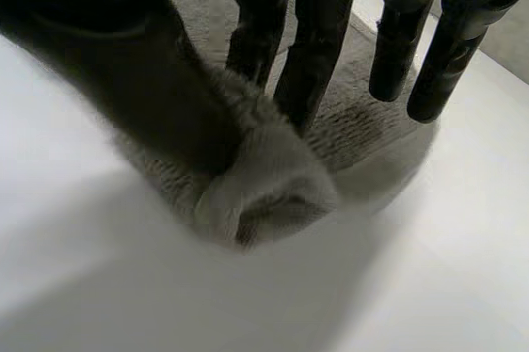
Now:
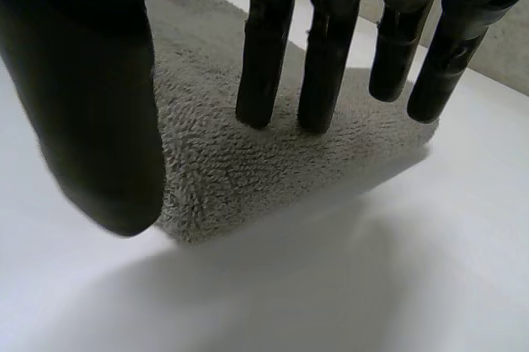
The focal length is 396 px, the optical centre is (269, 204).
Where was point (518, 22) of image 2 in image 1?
out of view
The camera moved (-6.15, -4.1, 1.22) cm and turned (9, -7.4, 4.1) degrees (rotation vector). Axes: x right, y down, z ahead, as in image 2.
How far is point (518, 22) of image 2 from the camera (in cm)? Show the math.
Same point in image 1: out of view, so can't triangulate
Depth by eye ~ 58.8 cm
